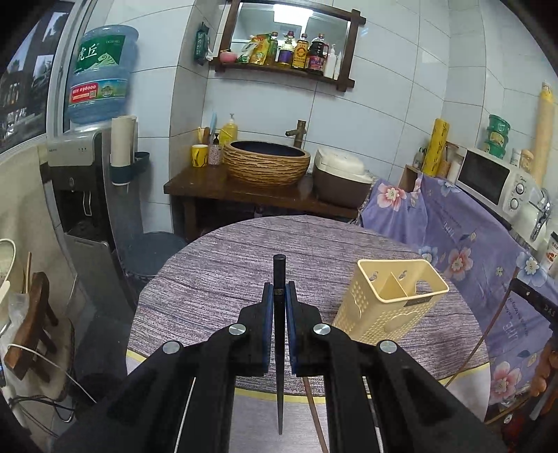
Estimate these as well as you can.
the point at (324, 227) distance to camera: 63.6 centimeters.
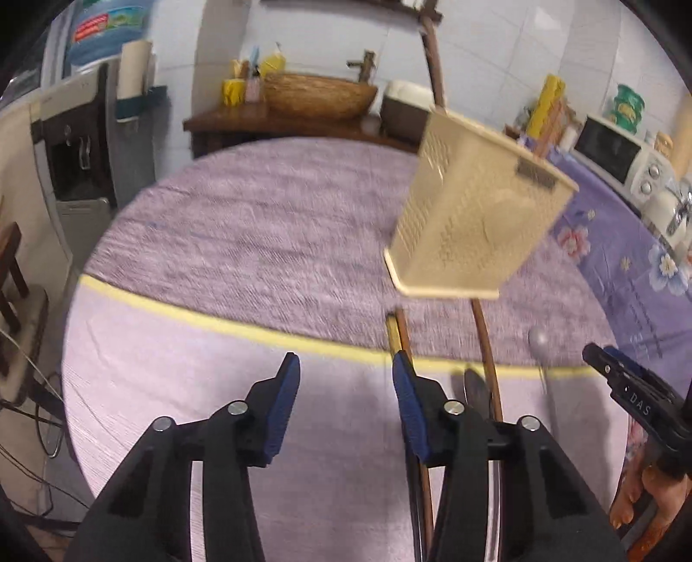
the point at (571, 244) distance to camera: 61.0 centimeters.
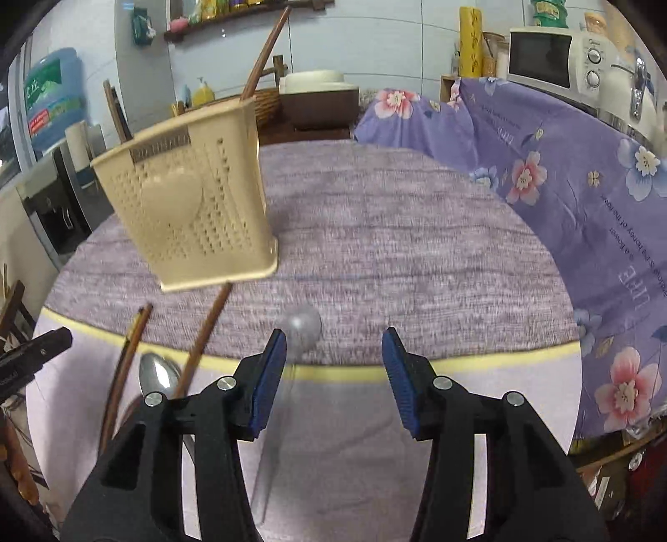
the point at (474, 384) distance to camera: 14.5 centimeters.
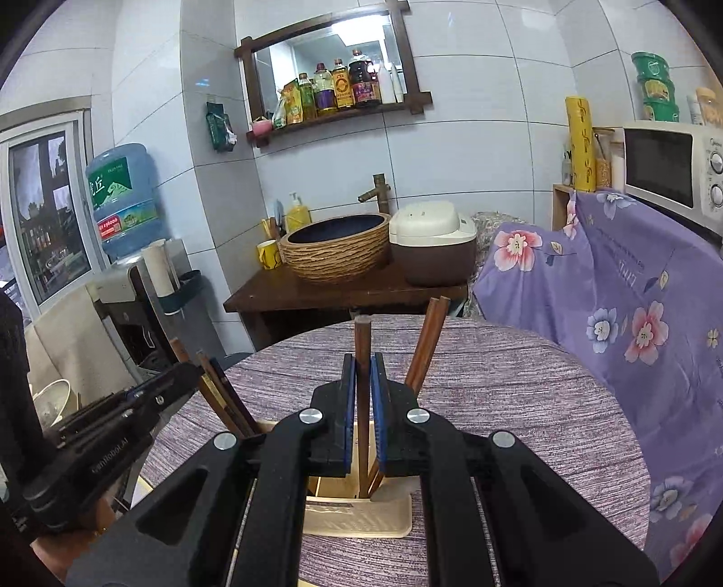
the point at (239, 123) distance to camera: 95.2 centimeters.
